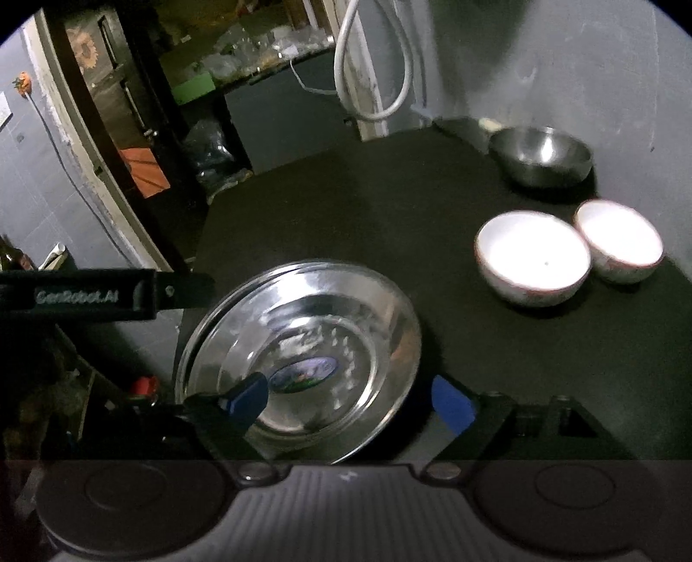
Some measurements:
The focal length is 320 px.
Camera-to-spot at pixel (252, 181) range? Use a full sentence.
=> Looking through the camera, the spot at pixel (252, 181) is about 0.505 metres away.
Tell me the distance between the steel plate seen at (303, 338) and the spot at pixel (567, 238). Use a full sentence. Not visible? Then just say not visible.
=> The steel plate seen at (303, 338) and the spot at pixel (567, 238) are 0.215 metres apart.
